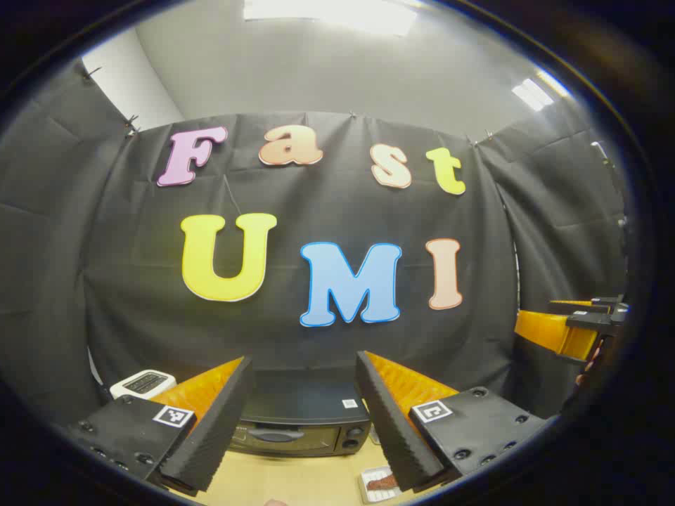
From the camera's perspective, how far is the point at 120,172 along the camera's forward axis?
622mm

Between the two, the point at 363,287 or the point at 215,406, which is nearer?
the point at 215,406

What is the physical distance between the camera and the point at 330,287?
2.483 ft

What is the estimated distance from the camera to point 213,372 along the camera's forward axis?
4.25 inches

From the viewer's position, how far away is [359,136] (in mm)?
876

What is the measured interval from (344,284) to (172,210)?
2.354 feet

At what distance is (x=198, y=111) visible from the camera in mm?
1725

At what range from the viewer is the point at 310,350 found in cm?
70.4

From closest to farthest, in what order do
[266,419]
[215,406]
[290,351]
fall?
[215,406], [266,419], [290,351]

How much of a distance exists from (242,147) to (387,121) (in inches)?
28.23

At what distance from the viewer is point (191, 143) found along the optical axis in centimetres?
72.4

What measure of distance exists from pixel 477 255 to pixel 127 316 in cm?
153.9

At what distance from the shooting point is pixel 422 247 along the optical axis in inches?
33.74

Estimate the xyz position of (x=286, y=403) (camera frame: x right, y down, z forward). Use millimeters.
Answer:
(-102, 405, 413)

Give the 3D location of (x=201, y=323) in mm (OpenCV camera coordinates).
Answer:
(-458, 280, 634)

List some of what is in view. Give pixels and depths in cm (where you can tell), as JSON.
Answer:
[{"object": "pale wooden table", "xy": [297, 481]}, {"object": "boxy black oven", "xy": [301, 421], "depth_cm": 33.9}, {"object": "white toaster", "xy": [143, 383], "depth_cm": 35.0}]

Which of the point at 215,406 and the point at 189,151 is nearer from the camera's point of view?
the point at 215,406

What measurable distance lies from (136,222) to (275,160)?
64.3 centimetres
